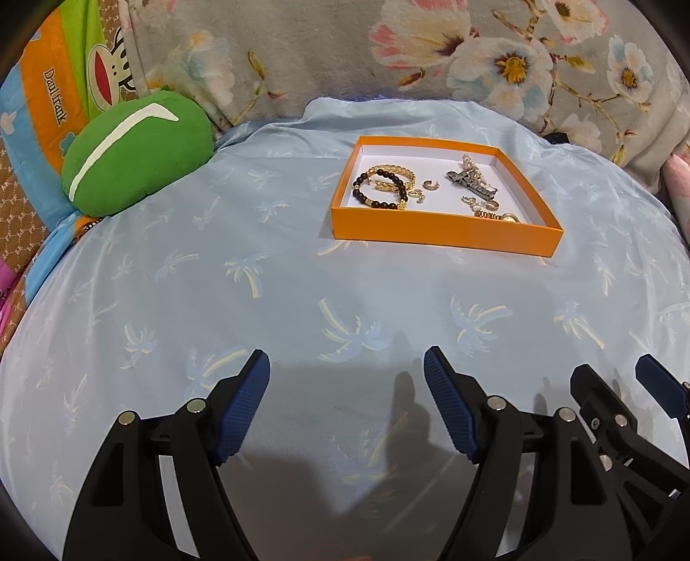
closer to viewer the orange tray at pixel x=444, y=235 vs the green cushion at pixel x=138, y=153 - The orange tray
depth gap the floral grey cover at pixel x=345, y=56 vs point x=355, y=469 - 25 centimetres
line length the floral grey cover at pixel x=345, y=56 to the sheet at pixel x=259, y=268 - 42 centimetres
